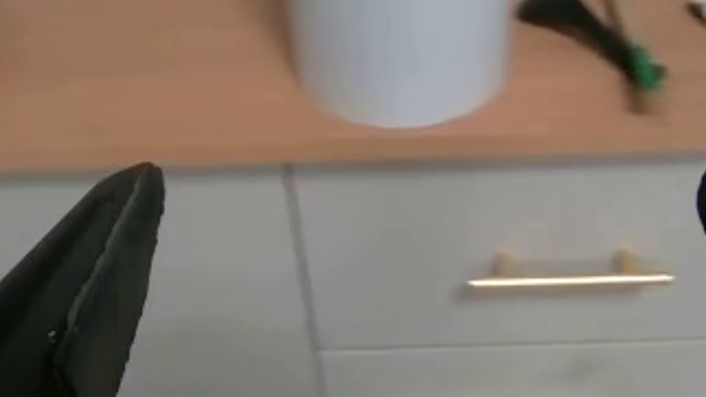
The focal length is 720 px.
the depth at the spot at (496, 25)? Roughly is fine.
about 0.43 m
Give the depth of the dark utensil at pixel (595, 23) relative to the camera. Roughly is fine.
about 0.49 m
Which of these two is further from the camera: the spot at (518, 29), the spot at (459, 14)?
the spot at (518, 29)
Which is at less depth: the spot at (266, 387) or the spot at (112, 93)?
the spot at (112, 93)
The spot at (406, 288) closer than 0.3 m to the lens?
nope
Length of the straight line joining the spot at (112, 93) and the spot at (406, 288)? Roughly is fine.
about 0.25 m
